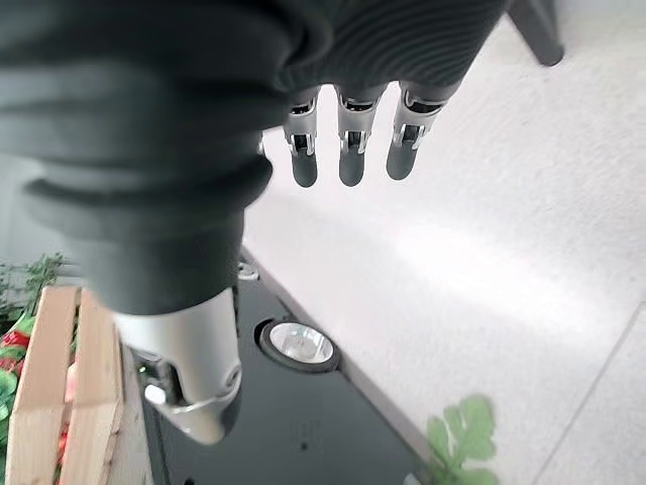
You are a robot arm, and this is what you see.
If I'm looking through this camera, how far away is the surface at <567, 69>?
around 40.3 centimeters

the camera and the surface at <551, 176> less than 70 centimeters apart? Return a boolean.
true

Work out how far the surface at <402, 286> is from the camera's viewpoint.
around 55.5 centimeters

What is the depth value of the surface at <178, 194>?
around 5.1 centimeters

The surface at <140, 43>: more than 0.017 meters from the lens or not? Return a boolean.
true

